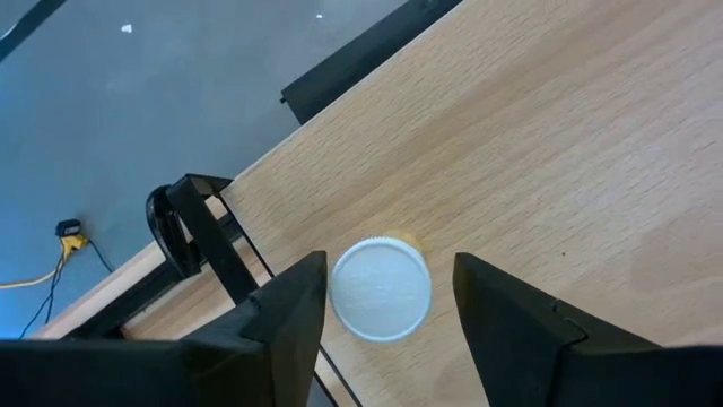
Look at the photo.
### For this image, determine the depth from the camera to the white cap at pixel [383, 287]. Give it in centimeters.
8.4 cm

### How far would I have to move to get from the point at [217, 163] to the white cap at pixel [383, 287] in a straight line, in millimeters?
959 mm

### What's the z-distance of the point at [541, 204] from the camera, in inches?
5.6 in

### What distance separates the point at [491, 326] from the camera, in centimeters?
8.2 cm

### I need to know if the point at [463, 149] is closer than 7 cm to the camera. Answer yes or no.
No

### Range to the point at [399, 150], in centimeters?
15.1 cm

